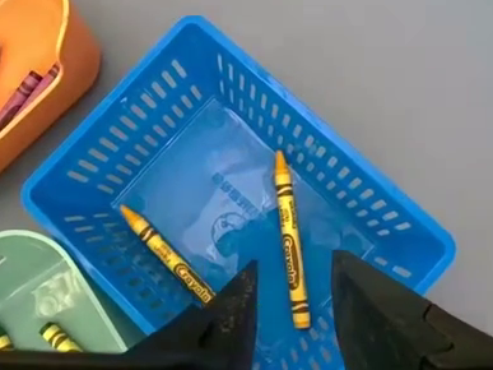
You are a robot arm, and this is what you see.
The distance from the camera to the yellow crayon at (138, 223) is 22 centimetres.
